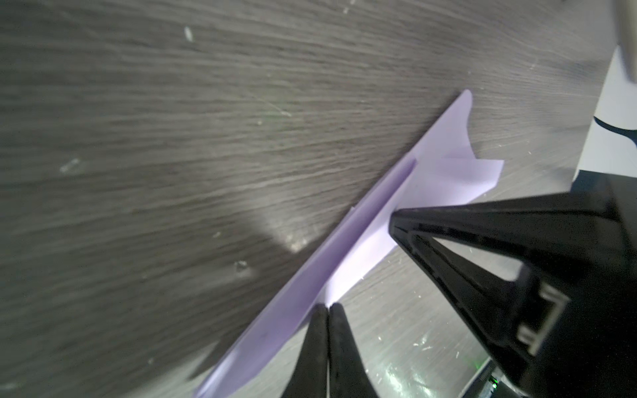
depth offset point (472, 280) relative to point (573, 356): 41 millimeters.
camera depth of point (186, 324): 79 millimeters.
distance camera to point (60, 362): 62 millimeters.
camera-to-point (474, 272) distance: 113 millimeters.
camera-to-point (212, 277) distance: 80 millimeters.
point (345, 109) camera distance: 93 millimeters.
